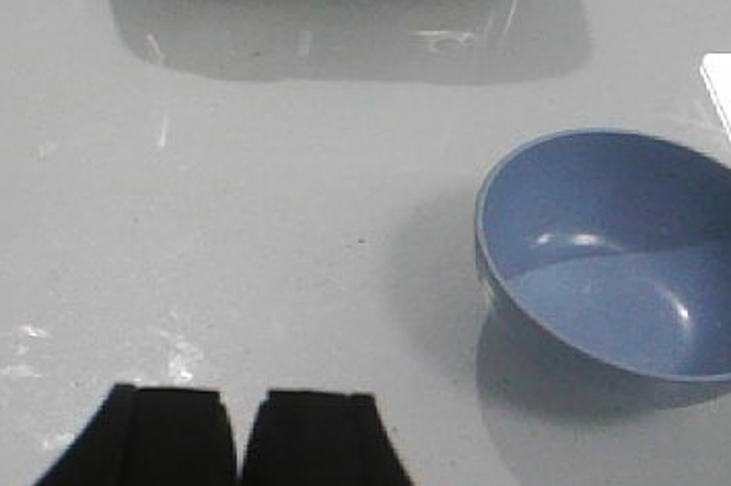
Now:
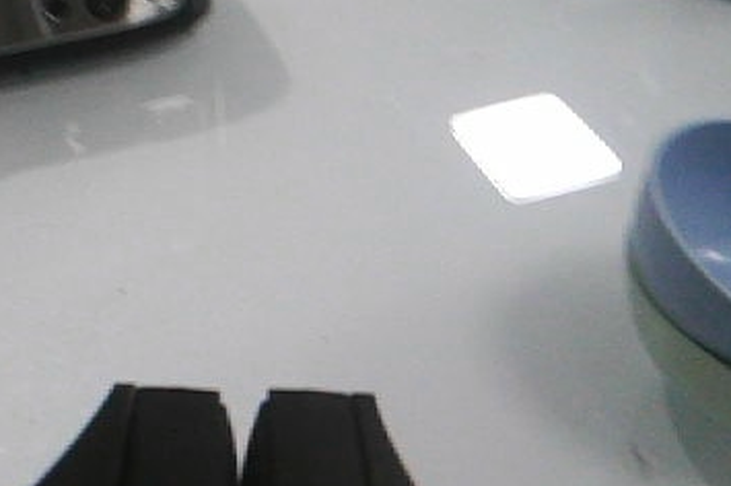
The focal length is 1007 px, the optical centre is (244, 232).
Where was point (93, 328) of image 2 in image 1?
[326, 277]
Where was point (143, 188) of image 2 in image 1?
[408, 137]
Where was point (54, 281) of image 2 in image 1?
[299, 213]
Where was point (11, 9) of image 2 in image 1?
out of view
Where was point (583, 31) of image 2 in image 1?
out of view
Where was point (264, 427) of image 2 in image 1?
on the gripper
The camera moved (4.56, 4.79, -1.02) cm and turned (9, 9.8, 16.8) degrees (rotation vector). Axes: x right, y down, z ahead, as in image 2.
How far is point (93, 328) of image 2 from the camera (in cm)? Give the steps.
Same point in image 1: (326, 277)
Lens distortion: small
Corrected for the turn = (326, 277) rotated by (-9, -9.8, -16.8) degrees = (189, 435)
Disparity in y = 435 − 328 = 107 px
Pixels from centre = 435 − 232 = 203 px
Depth = (focal length × move down − pixels from centre × move ahead) ÷ disparity = (1007 × 4.79 − 203 × (-1.02)) ÷ 107 = (4823.53 − (-207.06)) ÷ 107 = 5030.59 ÷ 107 = 47.0 cm
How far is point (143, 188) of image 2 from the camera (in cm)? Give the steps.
Same point in image 1: (408, 137)
Lens distortion: small
Corrected for the turn = (408, 137) rotated by (-9, -9.8, -16.8) degrees = (225, 276)
Disparity in y = 276 − 188 = 88 px
Pixels from centre = 276 − 232 = 44 px
Depth = (focal length × move down − pixels from centre × move ahead) ÷ disparity = (1007 × 4.79 − 44 × (-1.02)) ÷ 88 = (4823.53 − (-44.88)) ÷ 88 = 4868.41 ÷ 88 = 55.3 cm
